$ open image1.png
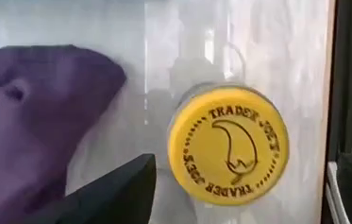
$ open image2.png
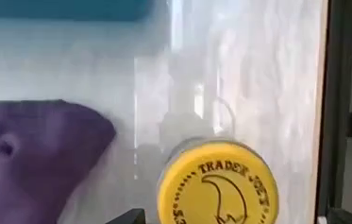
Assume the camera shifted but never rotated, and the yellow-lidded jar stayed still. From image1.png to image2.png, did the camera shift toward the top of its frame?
yes
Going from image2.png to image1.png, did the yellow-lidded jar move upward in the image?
yes
